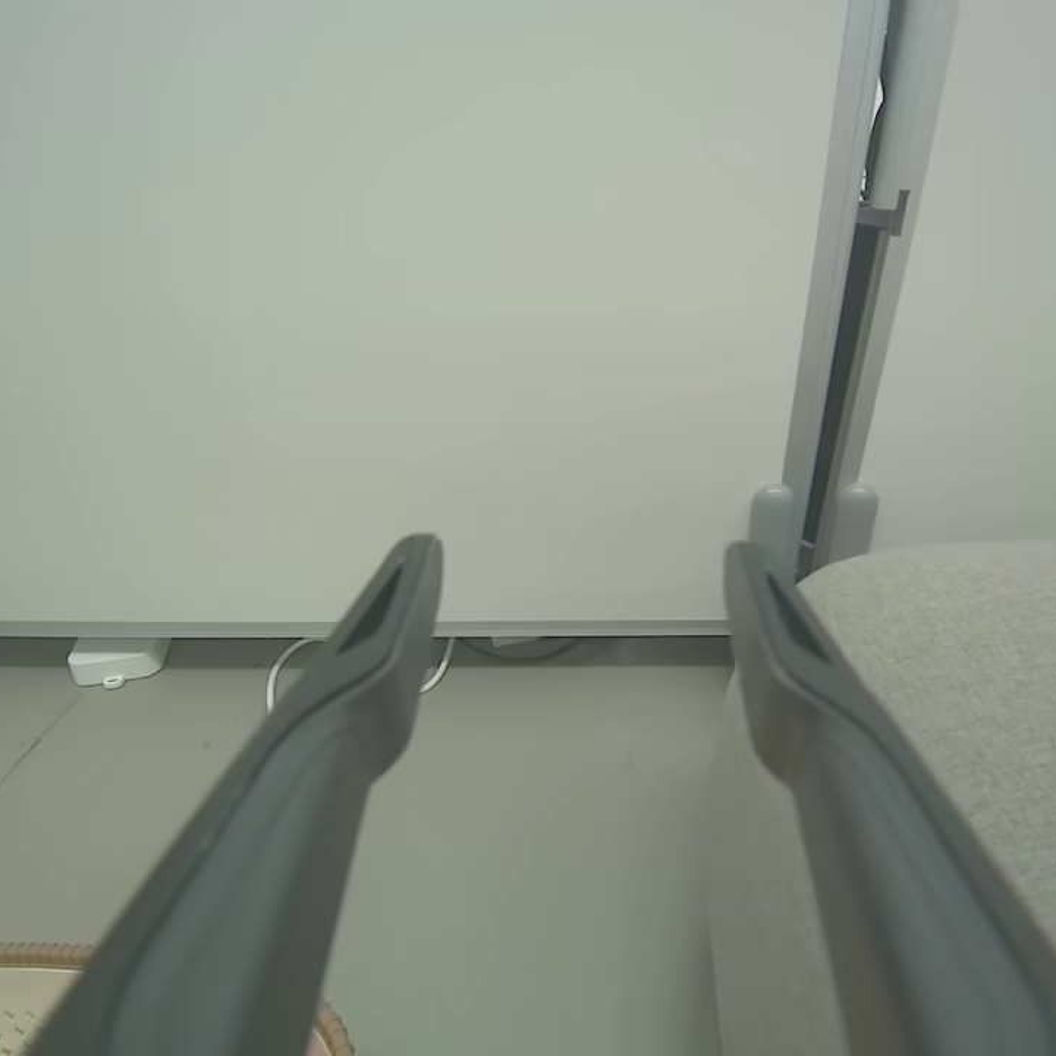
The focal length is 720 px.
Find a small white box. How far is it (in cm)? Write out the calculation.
Position in the image: (107, 662)
Edge pixels: (69, 663), (163, 663)
Size in the image = 163 - 69 = 94 px
Physical size ≈ 9.9 cm
Depth = focal length * physical size / size in the image = 720 * 9.9 / 94 = 75.8 cm
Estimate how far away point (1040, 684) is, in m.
0.28
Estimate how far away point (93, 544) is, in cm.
71.6
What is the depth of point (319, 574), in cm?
73.5
